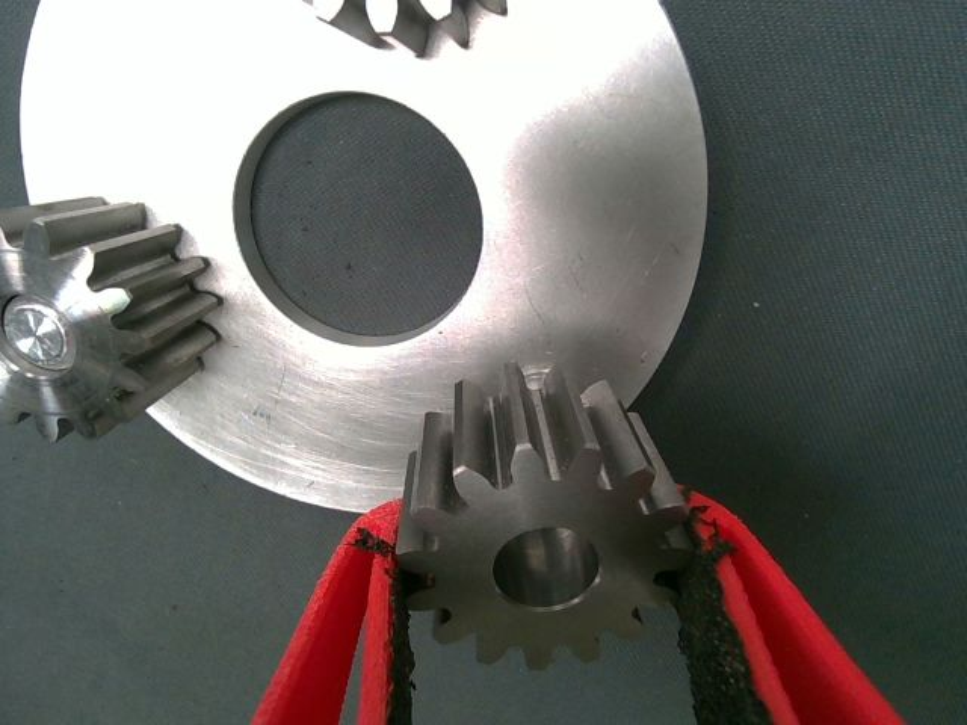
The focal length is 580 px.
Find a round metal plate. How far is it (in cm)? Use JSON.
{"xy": [568, 109], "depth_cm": 10.8}
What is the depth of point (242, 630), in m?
0.166
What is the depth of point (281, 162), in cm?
11.9
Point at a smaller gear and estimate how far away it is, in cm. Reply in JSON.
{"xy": [106, 333], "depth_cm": 9.7}
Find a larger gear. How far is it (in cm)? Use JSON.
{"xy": [541, 520], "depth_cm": 7.8}
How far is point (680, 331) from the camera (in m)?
0.131
